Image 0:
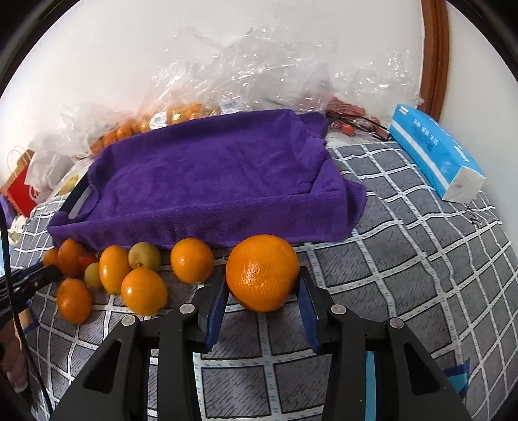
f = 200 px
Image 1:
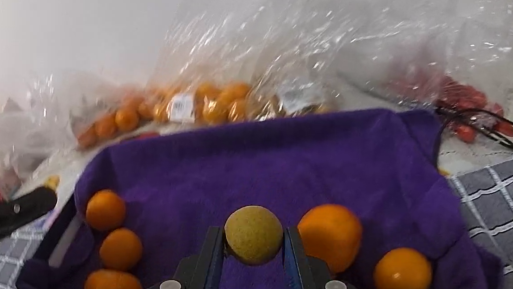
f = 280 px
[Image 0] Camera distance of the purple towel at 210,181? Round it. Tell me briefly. Close to 0.21 m.
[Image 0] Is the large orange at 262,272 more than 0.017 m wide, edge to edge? Yes.
